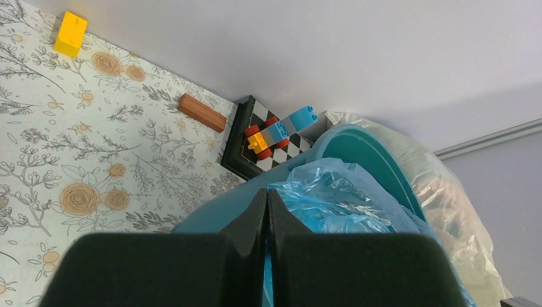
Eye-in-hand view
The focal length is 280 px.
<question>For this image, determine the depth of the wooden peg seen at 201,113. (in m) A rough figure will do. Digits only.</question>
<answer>0.48</answer>
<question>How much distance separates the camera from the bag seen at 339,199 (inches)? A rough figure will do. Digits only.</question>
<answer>7</answer>
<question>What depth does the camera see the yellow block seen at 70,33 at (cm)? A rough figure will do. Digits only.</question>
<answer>35</answer>
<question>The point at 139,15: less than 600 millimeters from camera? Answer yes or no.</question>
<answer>Yes</answer>
